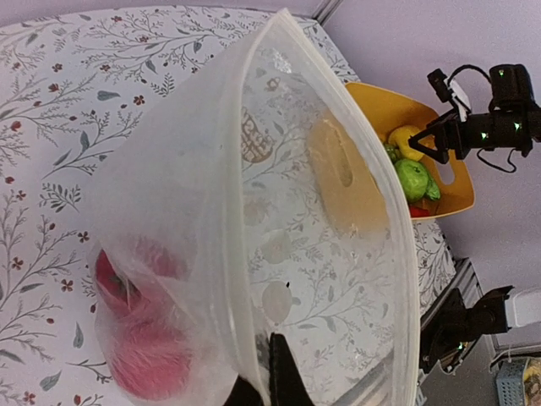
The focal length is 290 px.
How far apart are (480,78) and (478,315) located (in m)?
0.45

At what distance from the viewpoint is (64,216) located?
257 millimetres

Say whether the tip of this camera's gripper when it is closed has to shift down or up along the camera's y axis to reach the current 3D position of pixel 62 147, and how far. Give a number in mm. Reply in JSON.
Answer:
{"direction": "up", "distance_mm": 113}

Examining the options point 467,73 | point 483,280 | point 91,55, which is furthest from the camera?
point 483,280

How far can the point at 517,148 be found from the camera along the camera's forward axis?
319 millimetres

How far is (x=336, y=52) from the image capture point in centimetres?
61.9

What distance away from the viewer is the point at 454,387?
0.41 metres

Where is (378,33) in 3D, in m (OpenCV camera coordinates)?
(0.267, -0.401, 0.585)

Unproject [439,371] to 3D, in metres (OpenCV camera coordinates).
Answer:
(0.319, 0.320, 0.403)

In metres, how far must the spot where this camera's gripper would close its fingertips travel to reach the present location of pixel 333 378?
0.29

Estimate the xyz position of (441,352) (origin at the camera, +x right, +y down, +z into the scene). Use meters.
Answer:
(0.316, 0.278, 0.408)

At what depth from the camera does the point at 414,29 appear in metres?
0.51

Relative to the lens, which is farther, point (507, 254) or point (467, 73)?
point (507, 254)

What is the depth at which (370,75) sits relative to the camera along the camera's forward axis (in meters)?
0.65

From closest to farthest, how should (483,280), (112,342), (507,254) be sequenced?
(112,342) < (507,254) < (483,280)

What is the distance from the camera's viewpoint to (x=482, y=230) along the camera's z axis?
1.744 feet

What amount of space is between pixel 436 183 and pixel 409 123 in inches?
5.20

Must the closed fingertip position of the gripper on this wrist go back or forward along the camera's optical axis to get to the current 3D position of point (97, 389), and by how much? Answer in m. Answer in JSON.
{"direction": "forward", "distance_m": 0.115}

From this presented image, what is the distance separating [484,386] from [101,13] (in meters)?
1.11

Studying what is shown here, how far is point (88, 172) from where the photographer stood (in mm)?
286

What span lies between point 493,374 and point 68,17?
1186 millimetres

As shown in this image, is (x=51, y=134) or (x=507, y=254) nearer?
(x=51, y=134)

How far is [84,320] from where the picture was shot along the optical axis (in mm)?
231

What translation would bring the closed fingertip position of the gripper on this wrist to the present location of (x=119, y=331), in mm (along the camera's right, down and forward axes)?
(-137, 70, 129)

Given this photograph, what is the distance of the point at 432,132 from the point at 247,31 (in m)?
0.39

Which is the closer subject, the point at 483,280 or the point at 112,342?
the point at 112,342

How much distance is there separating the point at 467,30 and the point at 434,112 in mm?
200
